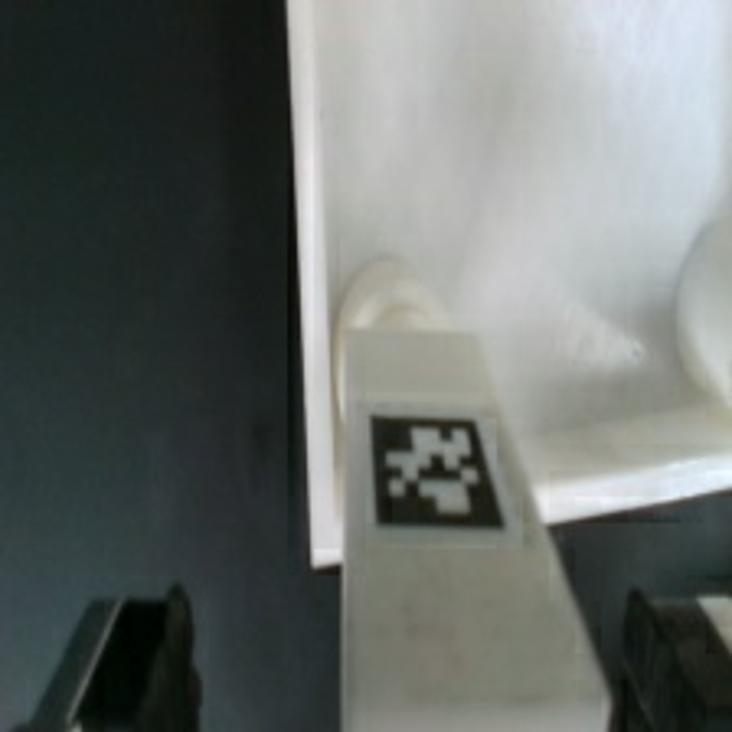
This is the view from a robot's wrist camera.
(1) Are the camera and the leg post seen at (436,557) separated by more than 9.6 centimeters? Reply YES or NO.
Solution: NO
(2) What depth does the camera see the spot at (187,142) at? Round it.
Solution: 6 inches
